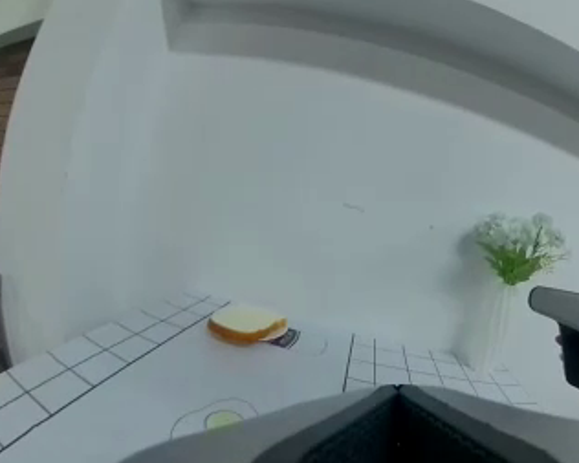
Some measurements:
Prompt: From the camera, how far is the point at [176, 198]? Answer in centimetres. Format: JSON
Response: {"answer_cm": 73.0}

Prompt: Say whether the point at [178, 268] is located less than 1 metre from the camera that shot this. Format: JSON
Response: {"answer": true}

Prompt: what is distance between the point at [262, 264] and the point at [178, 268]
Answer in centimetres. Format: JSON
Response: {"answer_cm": 23.1}

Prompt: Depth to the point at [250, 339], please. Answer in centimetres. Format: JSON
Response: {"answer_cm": 51.5}

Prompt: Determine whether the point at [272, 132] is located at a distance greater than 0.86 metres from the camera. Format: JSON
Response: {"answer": false}

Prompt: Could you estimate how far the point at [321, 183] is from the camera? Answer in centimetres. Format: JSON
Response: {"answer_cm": 62.0}

